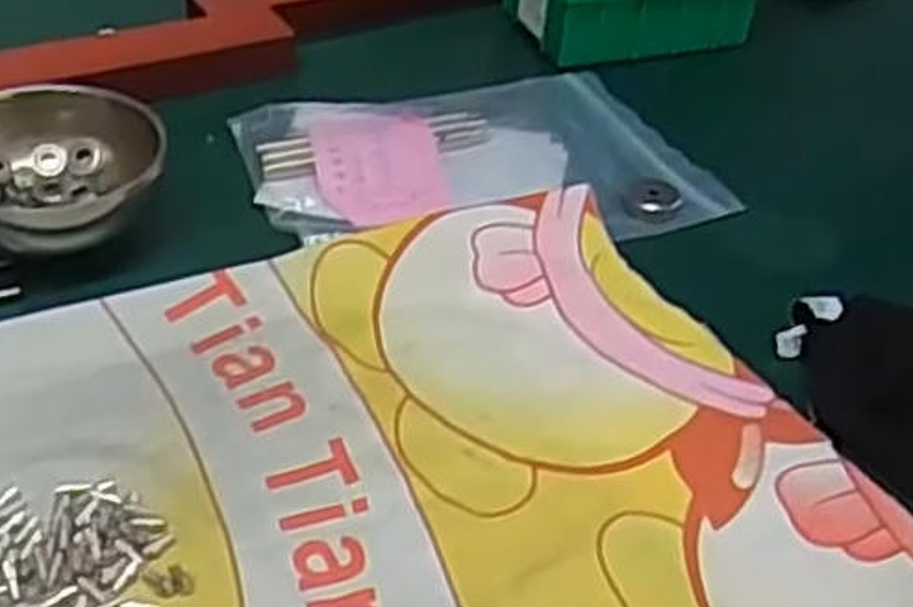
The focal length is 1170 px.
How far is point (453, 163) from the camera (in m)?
0.617
